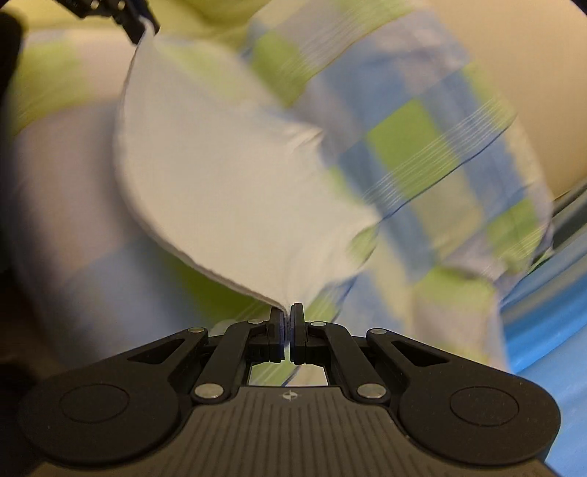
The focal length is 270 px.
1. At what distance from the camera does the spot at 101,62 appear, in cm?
21.0
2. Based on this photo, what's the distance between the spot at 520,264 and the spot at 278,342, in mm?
698
